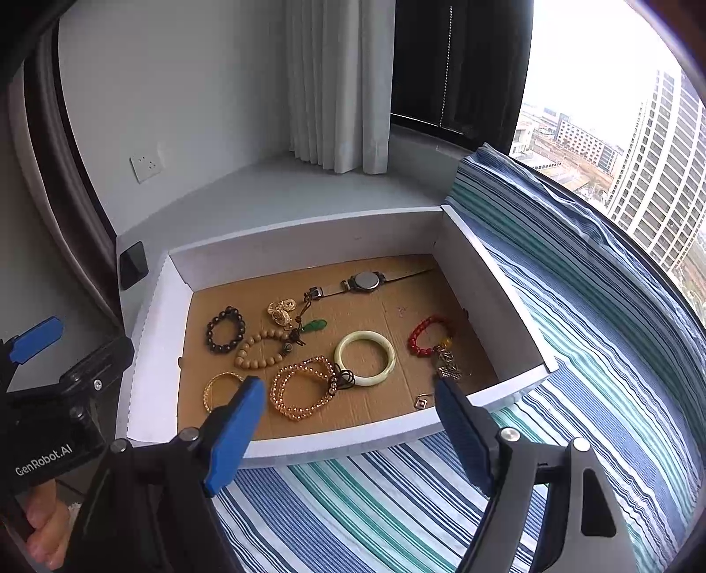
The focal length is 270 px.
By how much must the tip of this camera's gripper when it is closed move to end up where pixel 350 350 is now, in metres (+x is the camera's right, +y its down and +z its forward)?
(-0.001, 0.020, 0.197)

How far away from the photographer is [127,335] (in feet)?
1.057

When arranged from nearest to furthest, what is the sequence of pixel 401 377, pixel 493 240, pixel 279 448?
pixel 279 448 < pixel 401 377 < pixel 493 240

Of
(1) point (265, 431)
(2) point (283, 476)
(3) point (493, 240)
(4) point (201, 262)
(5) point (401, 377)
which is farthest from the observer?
(3) point (493, 240)

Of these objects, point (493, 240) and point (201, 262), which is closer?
point (201, 262)

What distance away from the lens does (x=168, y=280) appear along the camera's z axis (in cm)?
31.4

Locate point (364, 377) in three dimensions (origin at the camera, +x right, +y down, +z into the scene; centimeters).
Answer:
(1.6, 8.4, 30.1)

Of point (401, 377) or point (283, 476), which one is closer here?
point (283, 476)

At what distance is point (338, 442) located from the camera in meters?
0.189

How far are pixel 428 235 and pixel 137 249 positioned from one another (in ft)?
1.891

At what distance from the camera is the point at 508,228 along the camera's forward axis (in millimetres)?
505

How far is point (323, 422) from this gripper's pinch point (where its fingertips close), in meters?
0.173

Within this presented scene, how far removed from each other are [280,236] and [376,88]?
47.1 cm

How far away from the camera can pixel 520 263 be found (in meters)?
0.444

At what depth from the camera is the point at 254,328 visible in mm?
340

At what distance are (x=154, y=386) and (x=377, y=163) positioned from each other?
69.1 cm

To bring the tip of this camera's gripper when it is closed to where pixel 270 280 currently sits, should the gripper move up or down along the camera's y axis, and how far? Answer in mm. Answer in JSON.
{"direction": "up", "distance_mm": 72}

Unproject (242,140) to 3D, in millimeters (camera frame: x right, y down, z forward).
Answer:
(-338, -513, 689)

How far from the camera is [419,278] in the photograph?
1.318 ft

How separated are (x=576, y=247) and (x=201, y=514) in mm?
610

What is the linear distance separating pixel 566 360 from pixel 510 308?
181 millimetres

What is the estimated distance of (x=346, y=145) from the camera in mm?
620

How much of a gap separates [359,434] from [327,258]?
0.274 m

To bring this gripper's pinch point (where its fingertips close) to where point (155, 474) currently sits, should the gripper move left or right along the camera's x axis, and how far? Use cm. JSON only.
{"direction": "left", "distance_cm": 5.7}

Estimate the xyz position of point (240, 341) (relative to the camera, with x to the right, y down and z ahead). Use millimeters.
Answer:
(-141, 49, 327)

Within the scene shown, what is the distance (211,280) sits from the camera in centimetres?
38.0

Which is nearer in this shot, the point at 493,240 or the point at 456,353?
the point at 456,353
